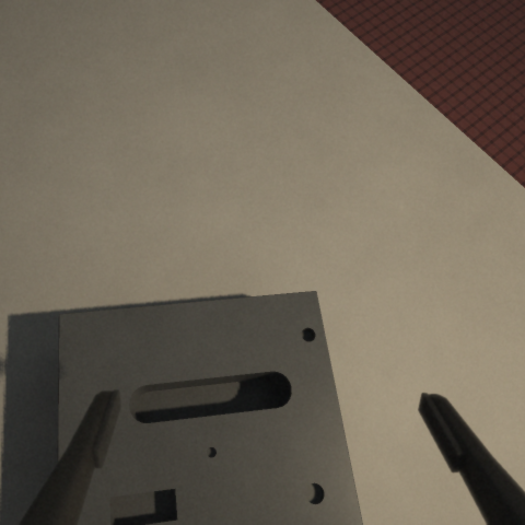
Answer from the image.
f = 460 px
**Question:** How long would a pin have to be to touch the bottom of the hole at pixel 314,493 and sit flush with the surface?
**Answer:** 0.2 in

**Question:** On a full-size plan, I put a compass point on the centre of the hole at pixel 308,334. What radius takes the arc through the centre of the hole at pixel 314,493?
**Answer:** 3.1 in

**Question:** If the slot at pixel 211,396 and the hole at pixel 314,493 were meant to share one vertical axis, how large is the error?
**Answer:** 2.6 in

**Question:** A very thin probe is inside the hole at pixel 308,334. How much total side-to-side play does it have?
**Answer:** 0.3 in

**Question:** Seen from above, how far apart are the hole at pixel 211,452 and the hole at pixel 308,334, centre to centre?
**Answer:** 3.1 in

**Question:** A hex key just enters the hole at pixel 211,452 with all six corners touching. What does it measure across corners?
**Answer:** 0.2 in

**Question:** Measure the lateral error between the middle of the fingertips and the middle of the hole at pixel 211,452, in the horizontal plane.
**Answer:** 0.6 in

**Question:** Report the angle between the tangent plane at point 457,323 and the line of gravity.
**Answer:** 90°

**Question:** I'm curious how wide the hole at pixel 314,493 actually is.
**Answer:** 0.4 in

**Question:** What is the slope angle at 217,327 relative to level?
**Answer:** 0°

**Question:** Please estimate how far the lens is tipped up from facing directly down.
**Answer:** 23°

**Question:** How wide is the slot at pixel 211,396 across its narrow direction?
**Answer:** 0.7 in

